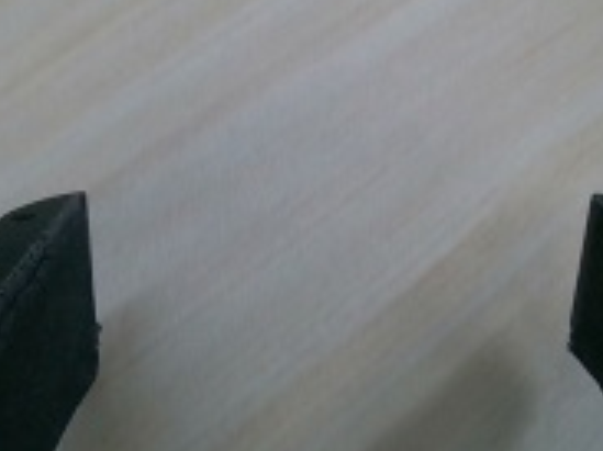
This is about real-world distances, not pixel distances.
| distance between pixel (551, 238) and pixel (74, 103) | 3.5 inches |
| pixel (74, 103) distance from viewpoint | 5.1 inches |
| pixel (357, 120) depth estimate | 5.3 inches |
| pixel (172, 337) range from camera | 4.5 inches |
